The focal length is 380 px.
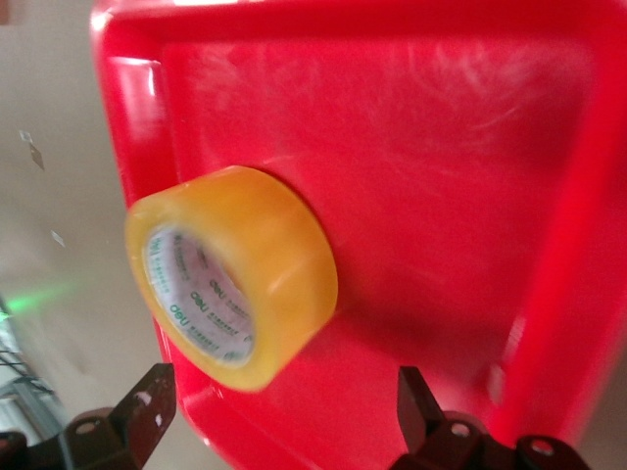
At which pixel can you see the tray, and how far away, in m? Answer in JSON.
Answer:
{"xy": [549, 295], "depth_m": 0.134}

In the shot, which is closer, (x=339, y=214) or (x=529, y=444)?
(x=529, y=444)

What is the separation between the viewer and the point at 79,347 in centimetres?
63.0

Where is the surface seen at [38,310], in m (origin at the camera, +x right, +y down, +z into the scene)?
(-0.547, 0.147, 0.740)

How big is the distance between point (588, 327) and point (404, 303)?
7.3 cm

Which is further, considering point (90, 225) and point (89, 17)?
point (90, 225)

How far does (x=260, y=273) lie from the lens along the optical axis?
0.543 feet

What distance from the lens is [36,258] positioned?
59.6 cm

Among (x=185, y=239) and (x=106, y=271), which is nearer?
(x=185, y=239)

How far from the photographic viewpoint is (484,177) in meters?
0.14

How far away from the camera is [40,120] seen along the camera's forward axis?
38.4cm

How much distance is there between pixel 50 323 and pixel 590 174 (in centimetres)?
85.4

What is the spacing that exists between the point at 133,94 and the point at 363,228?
163 millimetres

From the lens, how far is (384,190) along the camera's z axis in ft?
0.54

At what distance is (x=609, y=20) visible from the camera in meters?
0.10

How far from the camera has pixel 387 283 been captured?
7.12 inches

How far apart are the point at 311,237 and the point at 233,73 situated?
0.305 ft

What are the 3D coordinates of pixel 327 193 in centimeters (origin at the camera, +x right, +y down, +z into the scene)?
(0.6, -2.1, 18.4)
